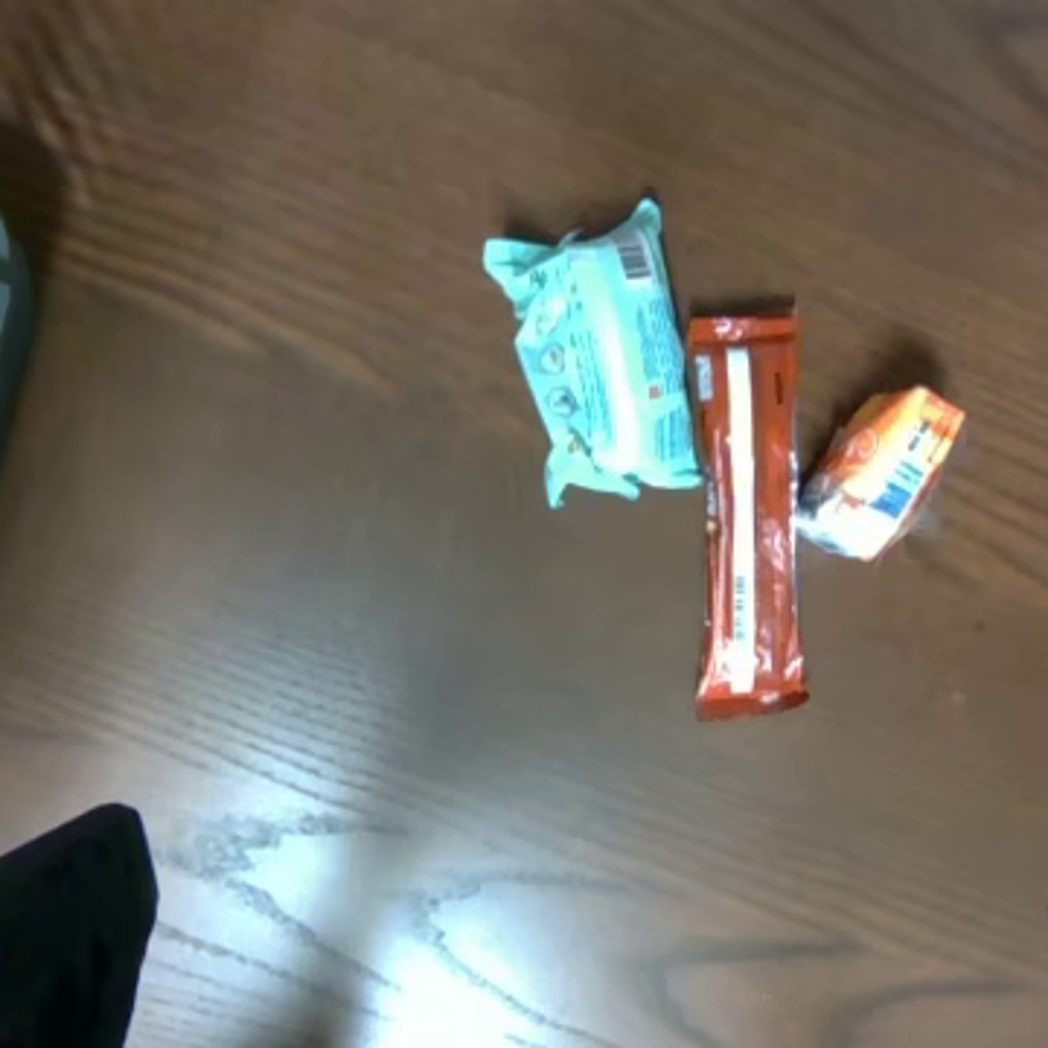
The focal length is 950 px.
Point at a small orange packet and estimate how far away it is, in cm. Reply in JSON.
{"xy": [746, 347], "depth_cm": 41.2}
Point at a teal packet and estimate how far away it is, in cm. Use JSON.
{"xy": [589, 292], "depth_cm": 38.5}
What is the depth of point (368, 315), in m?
0.414
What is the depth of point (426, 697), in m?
0.426
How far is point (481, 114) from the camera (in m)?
0.415
